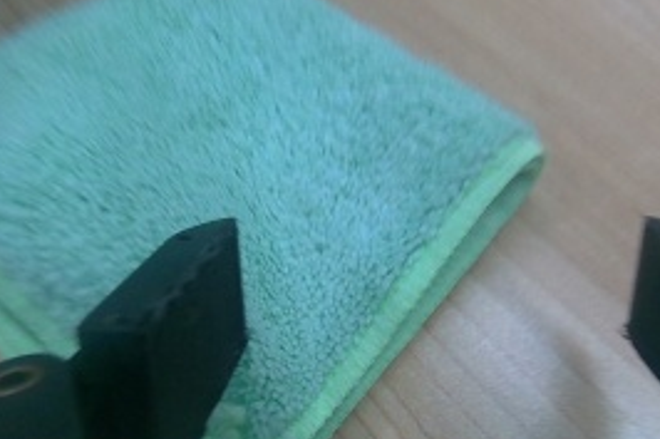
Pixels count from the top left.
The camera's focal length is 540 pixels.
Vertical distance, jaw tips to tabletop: 2.9 cm
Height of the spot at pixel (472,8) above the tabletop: 0.0 cm
